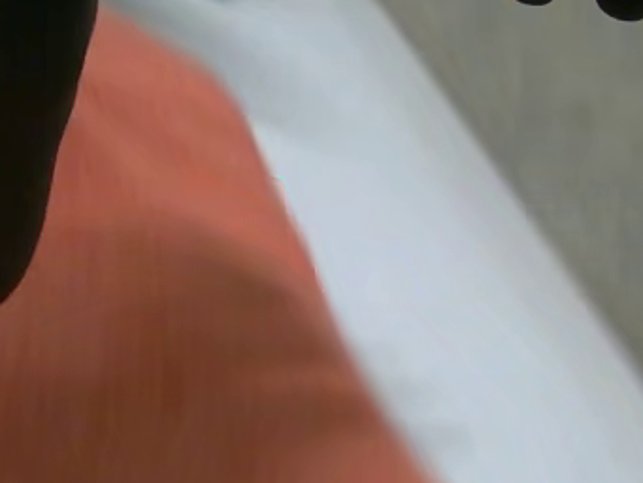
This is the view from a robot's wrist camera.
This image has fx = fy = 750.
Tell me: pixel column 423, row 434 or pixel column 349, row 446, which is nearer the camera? It looks like pixel column 349, row 446 is nearer.
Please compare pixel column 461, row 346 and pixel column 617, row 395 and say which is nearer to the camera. Should be pixel column 461, row 346.
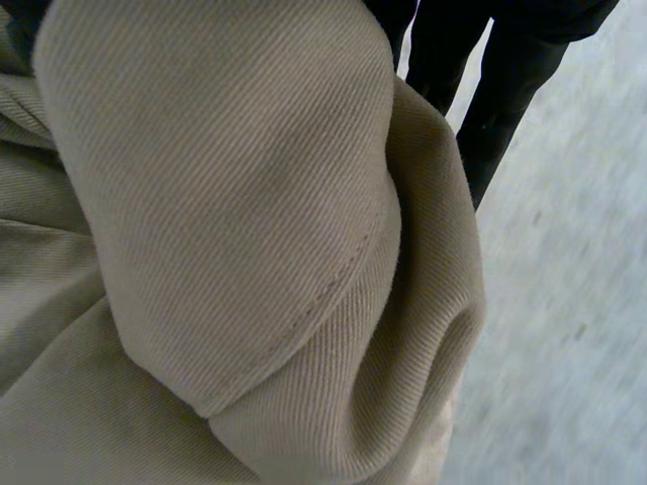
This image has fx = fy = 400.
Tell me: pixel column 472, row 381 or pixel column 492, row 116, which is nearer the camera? It looks like pixel column 492, row 116 is nearer.
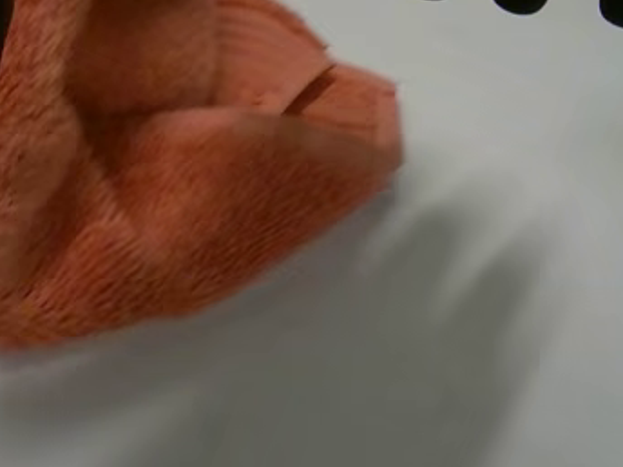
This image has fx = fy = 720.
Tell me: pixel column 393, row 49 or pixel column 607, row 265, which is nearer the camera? It looks like pixel column 607, row 265 is nearer.
